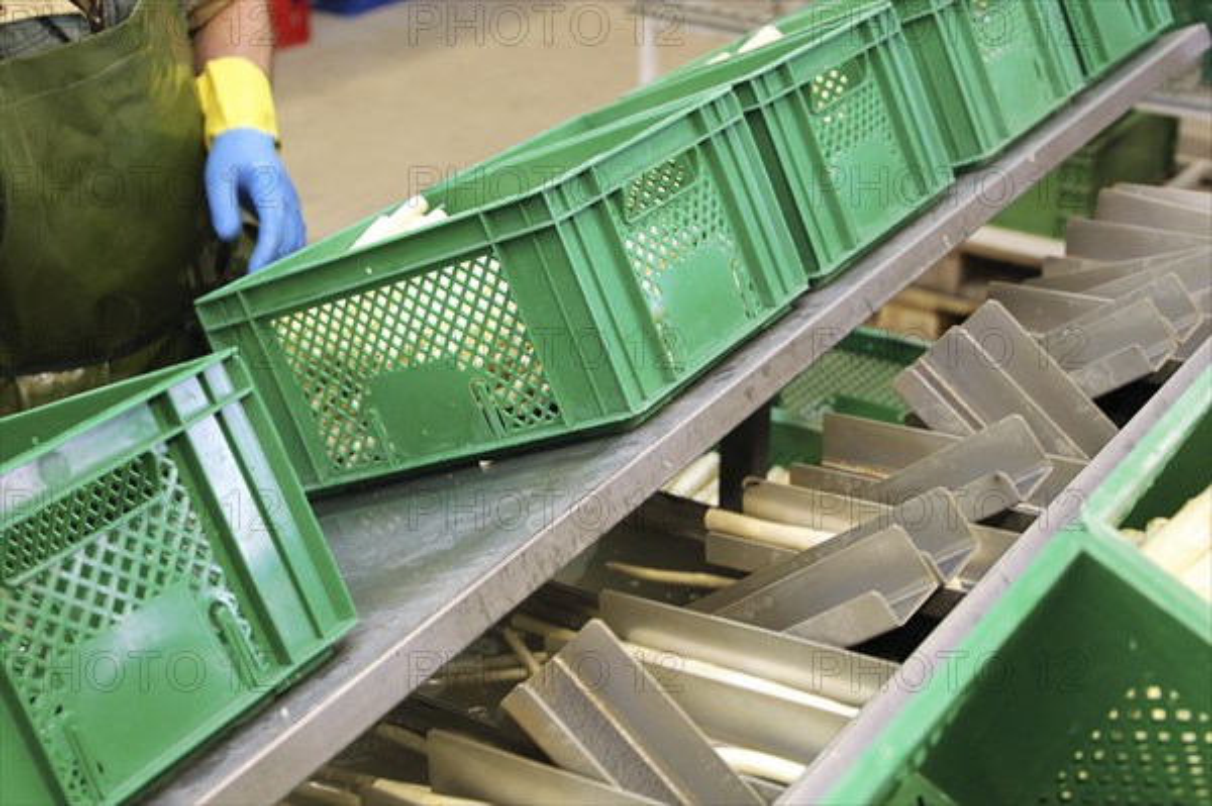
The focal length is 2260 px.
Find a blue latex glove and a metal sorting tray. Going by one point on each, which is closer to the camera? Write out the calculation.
Blue latex glove: pixel (253, 192), depth ≈ 284.5 cm
Metal sorting tray: pixel (855, 574), depth ≈ 241.4 cm
Compare the depths: 241.4 < 284.5
Closer: metal sorting tray
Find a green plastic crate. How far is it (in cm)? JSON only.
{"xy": [520, 297], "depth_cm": 232.3}
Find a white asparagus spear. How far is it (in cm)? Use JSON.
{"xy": [740, 679], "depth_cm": 232.3}
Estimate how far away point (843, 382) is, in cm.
363.1
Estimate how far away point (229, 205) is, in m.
2.839
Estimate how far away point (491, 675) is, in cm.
255.2
